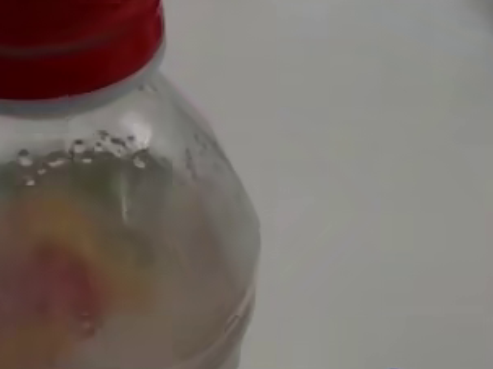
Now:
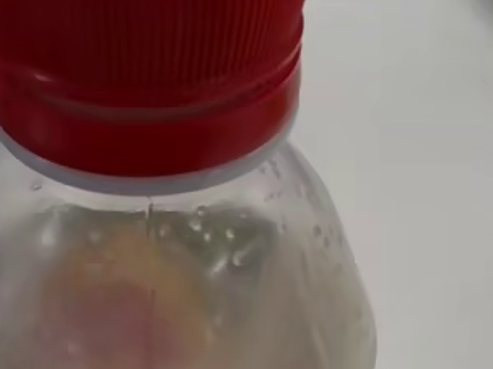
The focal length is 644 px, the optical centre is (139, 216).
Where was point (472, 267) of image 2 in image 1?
[489, 251]
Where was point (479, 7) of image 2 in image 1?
[492, 27]
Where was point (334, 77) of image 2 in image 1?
[352, 66]
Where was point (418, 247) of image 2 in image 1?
[435, 227]
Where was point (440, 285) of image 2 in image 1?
[457, 264]
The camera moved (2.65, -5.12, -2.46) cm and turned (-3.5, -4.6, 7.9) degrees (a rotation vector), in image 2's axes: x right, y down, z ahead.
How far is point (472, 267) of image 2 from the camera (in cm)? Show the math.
In image 1: (489, 251)
Lens distortion: small
Corrected for the turn = (489, 251) rotated by (3.5, 4.6, -7.9) degrees = (558, 158)
Disparity in y = 158 - 267 = -109 px
Pixels from centre = 158 - 216 = -58 px
Depth = (focal length * move down - pixels from centre * move ahead) / disparity = (644 * (-5.12) - (-58) * (-2.46)) / (-109) = (-3297.28 - 142.68) / (-109) = -3439.96 / (-109) = 31.6 cm
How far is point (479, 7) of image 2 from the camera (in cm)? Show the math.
In image 1: (492, 27)
Lens distortion: too large to triangulate
Depth by eye ≈ 45.5 cm
